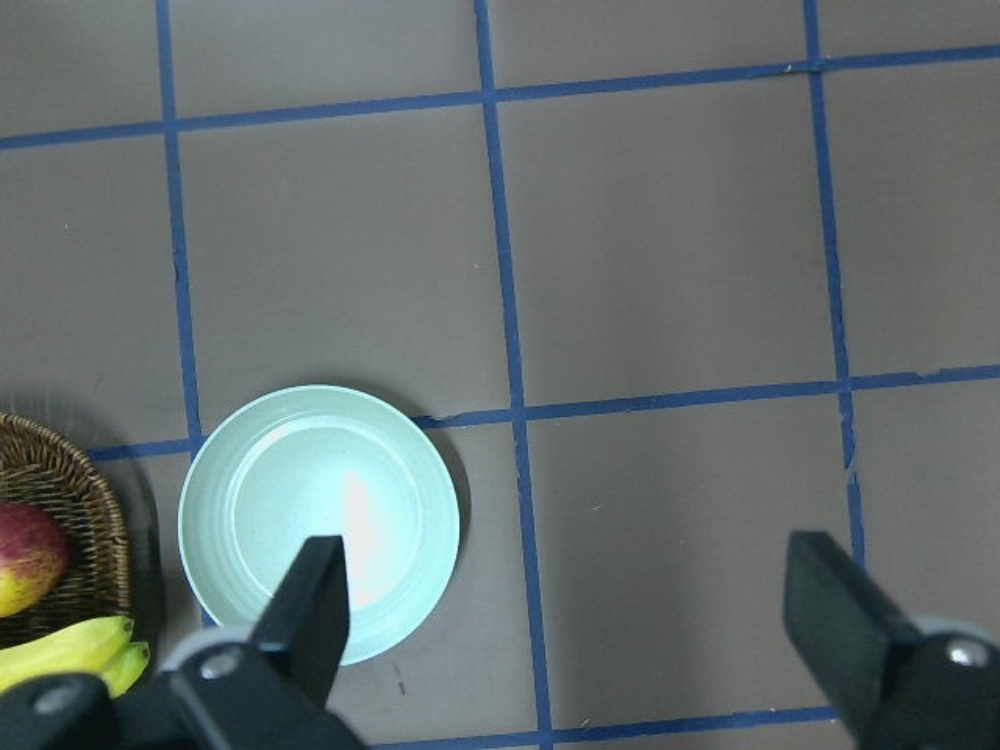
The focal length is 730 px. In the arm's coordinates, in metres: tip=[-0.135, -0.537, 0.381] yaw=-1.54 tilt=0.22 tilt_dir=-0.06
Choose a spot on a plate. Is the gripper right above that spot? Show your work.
Plate: at (322, 524)
Spot straight below the gripper: (532, 432)
Gap right in the image ≈ -0.153 m
Gap up in the image ≈ -0.063 m
Image right, in the arm's axes = (cos(yaw), sin(yaw)) = (cos(-1.54), sin(-1.54)) = (0.031, -1.000)
Image up, in the arm's axes = (-sin(yaw), cos(yaw)) = (1.000, 0.031)
Move = gap right × image right + gap up × image up = -0.153 × (0.031, -1.000) + (-0.063) × (1.000, 0.031) = (-0.068, 0.151) m
Goal = tip + move = (-0.135, -0.537) + (-0.068, 0.151) = (-0.203, -0.386) m
Length of the move = √((-0.068)² + 0.151²) = 0.166 m
Lined up (within 0.02 m)? 0.166 ≥ 0.02, so no
